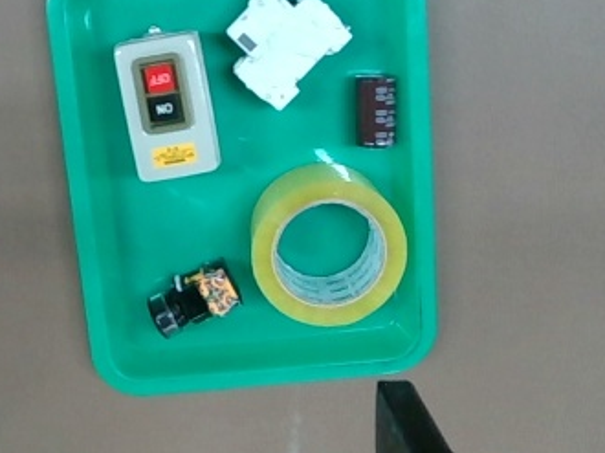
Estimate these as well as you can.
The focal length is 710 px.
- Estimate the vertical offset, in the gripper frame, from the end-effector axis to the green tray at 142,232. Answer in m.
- down: 0.051 meters
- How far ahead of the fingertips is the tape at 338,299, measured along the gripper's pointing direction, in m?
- ~0.347 meters
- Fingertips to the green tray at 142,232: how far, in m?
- ~0.389 meters
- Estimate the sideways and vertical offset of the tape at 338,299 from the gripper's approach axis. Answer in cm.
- right: 10.0 centimeters / down: 9.3 centimeters
